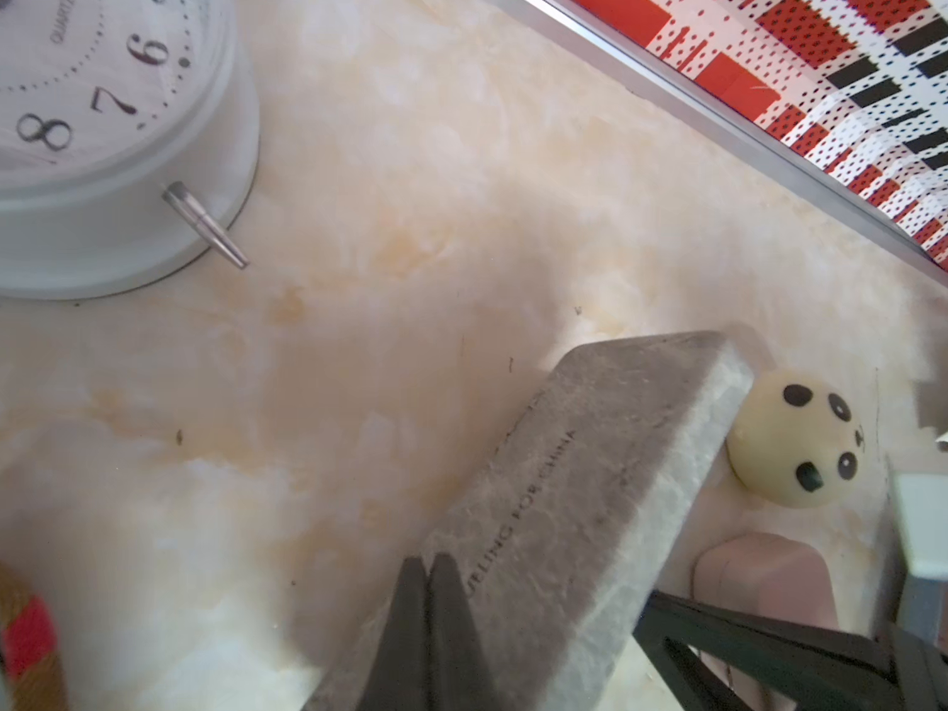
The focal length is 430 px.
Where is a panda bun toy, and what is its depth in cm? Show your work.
Position in the image: (795, 441)
Endpoints: (773, 502), (833, 390)
Size in pixels = √((833 - 773)² + (502 - 390)²) = 127 px
Actual size ≈ 6.1 cm
Depth = focal length × actual size / size in pixels = 430 × 6.1 / 127 = 20.7 cm
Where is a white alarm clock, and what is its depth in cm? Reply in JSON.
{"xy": [12, 129], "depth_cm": 9.3}
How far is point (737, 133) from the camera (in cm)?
29.7
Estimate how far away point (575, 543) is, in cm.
10.1
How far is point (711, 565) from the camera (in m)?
0.212
